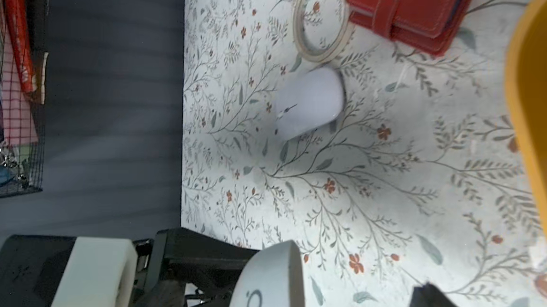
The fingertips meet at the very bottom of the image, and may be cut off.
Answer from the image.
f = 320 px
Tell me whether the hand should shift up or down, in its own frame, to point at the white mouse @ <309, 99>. down
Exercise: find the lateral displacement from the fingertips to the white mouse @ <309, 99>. right by 10 millimeters
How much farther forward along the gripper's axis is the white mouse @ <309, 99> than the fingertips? 244 millimeters
